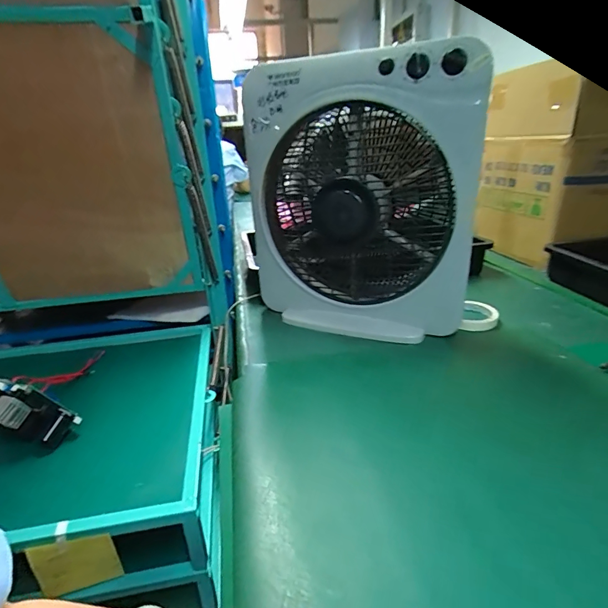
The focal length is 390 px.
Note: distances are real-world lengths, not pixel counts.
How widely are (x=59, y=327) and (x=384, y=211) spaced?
2.902ft

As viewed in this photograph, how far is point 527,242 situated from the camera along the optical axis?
0.927m

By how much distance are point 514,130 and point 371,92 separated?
59.4 cm

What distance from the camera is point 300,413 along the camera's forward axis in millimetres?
495

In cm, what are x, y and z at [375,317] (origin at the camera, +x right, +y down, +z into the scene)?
(12.4, 2.4, 67.9)

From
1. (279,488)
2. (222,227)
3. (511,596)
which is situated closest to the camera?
(511,596)

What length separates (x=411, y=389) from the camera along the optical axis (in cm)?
51.4

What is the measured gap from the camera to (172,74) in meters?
0.700

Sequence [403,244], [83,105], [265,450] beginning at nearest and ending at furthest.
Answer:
[265,450]
[403,244]
[83,105]

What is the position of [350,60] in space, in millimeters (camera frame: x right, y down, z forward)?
(63, -327, 527)

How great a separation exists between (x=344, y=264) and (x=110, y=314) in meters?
0.677

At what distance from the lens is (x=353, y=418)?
0.481 m

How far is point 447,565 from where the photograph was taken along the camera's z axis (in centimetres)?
31.6

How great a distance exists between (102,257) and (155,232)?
4.95 inches

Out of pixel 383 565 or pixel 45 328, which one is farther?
pixel 45 328

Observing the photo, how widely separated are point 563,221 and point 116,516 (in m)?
1.006

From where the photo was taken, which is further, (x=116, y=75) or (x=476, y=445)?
(x=116, y=75)

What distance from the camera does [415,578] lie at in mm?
307

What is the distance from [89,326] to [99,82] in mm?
598

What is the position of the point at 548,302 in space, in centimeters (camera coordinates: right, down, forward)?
(47.0, -0.3, 75.4)

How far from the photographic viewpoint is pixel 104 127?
2.305 ft

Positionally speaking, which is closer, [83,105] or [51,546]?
[51,546]

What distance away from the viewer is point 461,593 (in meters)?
0.296
